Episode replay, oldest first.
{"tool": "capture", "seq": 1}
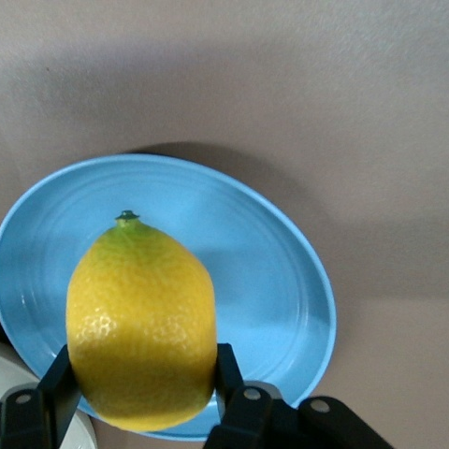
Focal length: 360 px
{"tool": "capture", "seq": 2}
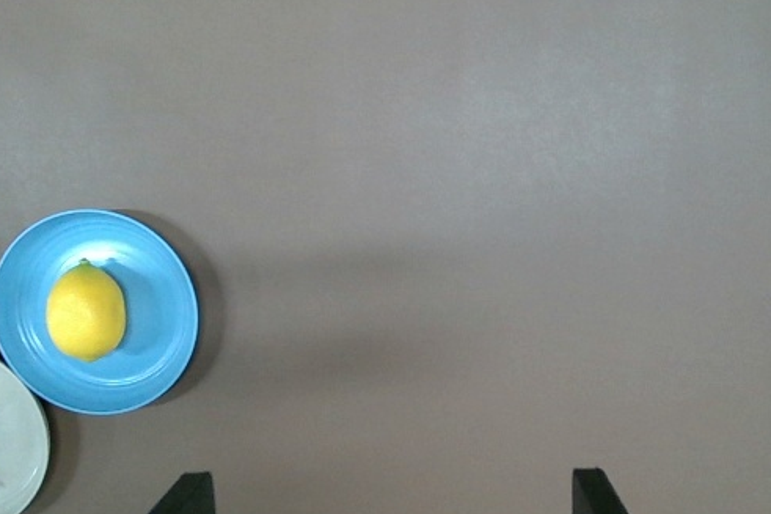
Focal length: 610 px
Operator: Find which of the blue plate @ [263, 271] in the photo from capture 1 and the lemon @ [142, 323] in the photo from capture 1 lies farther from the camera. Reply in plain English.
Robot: My answer is the blue plate.
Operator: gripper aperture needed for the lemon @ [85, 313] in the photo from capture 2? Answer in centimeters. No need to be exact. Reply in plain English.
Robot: Something like 7 cm.
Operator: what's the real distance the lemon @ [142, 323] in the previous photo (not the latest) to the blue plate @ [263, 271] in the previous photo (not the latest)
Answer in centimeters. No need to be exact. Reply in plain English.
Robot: They're about 10 cm apart.
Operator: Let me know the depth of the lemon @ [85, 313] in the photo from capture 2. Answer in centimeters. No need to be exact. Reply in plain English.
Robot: 53 cm.
